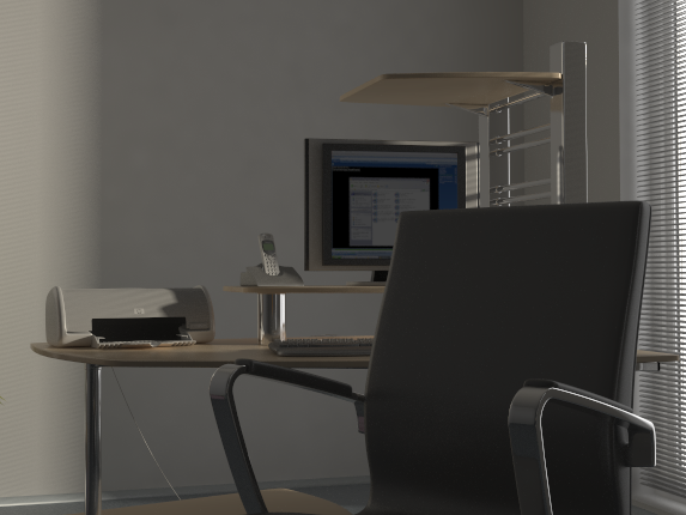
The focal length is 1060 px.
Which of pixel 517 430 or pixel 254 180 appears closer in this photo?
pixel 517 430

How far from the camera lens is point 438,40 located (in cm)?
485

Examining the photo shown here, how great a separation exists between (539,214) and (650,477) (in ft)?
8.87

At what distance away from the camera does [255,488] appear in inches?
67.7

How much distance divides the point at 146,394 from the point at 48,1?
1.67 metres

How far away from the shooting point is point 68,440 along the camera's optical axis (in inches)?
170

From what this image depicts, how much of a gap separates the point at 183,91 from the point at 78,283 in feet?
3.02

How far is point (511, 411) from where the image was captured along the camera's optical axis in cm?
137

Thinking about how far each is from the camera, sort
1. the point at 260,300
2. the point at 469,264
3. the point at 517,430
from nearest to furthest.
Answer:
1. the point at 517,430
2. the point at 469,264
3. the point at 260,300

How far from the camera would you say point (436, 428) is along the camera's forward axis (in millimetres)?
1845

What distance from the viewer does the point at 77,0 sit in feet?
14.3

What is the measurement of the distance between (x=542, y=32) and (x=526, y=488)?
147 inches

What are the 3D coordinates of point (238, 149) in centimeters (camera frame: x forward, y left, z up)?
(456, 45, 47)

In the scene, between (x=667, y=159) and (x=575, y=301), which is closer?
(x=575, y=301)

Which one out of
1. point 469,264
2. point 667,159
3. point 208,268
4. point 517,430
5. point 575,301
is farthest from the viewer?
point 208,268

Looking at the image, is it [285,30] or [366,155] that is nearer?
[366,155]

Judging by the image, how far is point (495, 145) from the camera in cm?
338

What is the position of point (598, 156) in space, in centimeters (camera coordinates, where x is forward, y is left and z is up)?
(436, -104, 41)

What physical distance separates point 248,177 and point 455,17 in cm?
123

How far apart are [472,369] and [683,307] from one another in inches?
100

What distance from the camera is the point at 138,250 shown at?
4.42 metres

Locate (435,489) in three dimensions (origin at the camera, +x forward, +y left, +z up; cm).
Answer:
(187, -16, -41)

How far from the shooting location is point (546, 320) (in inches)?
69.7
